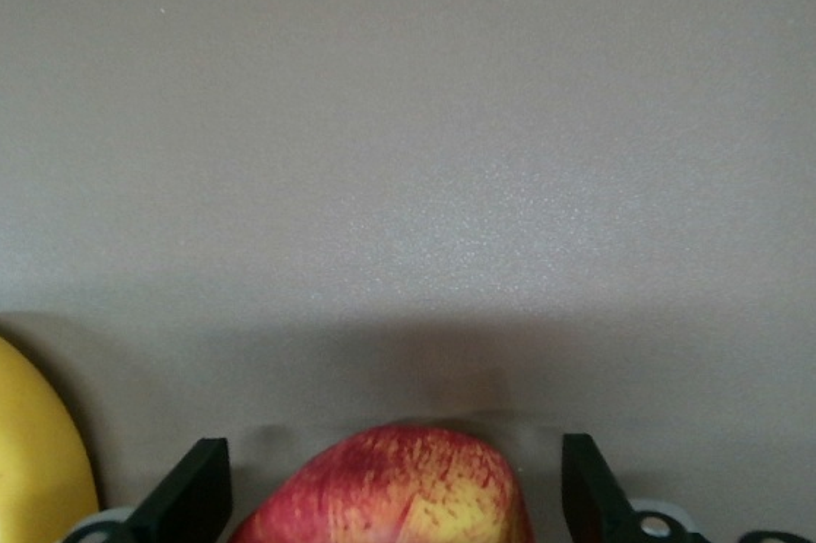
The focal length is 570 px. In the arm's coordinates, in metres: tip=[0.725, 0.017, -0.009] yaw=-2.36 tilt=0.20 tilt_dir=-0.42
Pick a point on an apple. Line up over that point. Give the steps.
Apple: pixel (380, 508)
Where the gripper would land: (399, 449)
Error right in the image ≈ 0.004 m
Error up in the image ≈ 0.002 m
Image right, in the arm's axes = (cos(yaw), sin(yaw)) = (cos(-2.36), sin(-2.36)) = (-0.710, -0.704)
Image up, in the arm's axes = (-sin(yaw), cos(yaw)) = (0.704, -0.710)
Move = error right · image right + error up · image up = 0.004 · (-0.710, -0.704) + 0.002 · (0.704, -0.710) = (-0.001, -0.004) m
Goal = tip + move = (0.725, 0.017) + (-0.001, -0.004) = (0.724, 0.013) m
Length of the move = √((-0.001)² + (-0.004)²) = 0.004 m
Lined up before moving (within 0.02 m)? 0.004 < 0.02, so yes
